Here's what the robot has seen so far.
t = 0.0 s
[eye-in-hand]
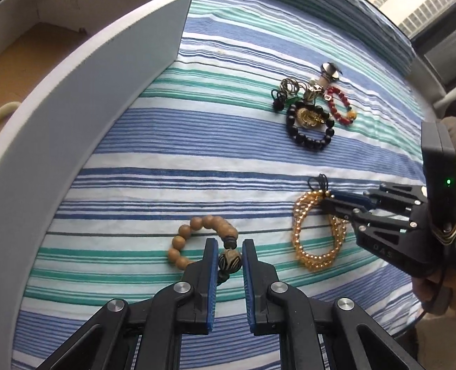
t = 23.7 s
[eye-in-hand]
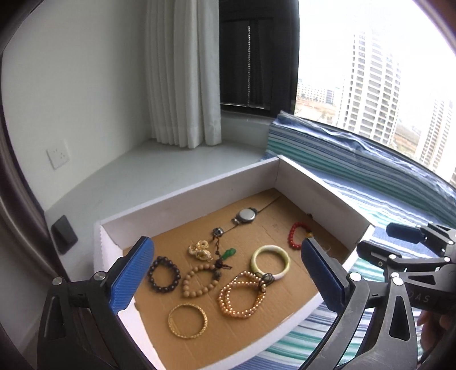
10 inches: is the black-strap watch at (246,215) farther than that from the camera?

Yes.

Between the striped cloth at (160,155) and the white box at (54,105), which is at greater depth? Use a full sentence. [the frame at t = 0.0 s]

Seen from the camera, of the striped cloth at (160,155) and the white box at (54,105) the further one is the striped cloth.

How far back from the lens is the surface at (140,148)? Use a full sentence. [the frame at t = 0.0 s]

The estimated depth of the surface at (140,148) from the camera is 7.3 inches.

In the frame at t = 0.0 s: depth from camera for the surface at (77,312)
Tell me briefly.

The surface at (77,312) is at a depth of 5.0 inches.

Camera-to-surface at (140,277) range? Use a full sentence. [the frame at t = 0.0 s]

The camera sees the surface at (140,277) at a depth of 6.1 inches.

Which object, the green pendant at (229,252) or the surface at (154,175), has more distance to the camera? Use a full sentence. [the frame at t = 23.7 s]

Between the surface at (154,175) and the green pendant at (229,252), the one that lies farther from the camera is the surface at (154,175).

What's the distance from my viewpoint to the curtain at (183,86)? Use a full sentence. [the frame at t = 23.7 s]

The camera sees the curtain at (183,86) at a depth of 22.2 inches.

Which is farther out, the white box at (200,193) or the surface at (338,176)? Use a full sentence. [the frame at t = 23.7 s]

Checking the white box at (200,193) against the surface at (338,176), the farther from the camera turns out to be the surface at (338,176).

